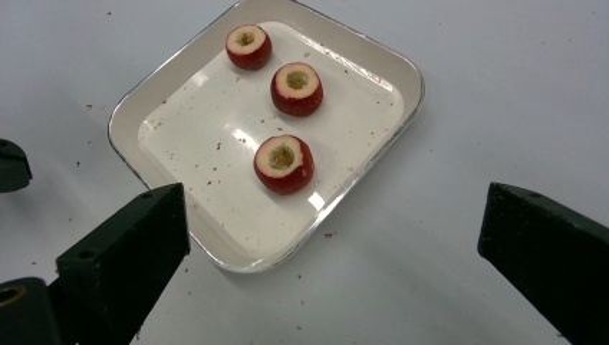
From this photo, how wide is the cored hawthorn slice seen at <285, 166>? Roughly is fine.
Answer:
~0.03 m
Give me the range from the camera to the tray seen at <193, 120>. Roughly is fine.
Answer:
~0.20 m
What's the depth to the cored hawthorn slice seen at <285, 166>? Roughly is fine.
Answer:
~0.16 m
